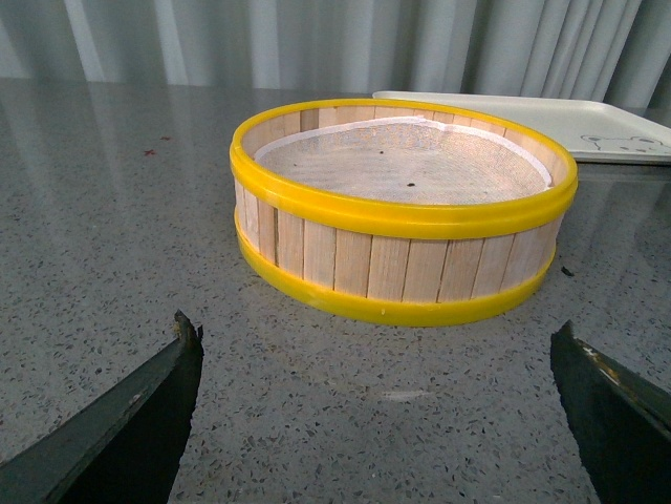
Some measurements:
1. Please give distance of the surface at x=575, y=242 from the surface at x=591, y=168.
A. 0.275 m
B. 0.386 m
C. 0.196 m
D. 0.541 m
C.
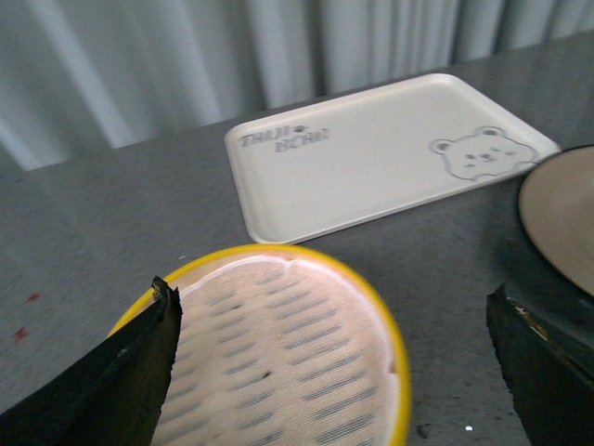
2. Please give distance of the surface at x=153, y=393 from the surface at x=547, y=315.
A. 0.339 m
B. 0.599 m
A.
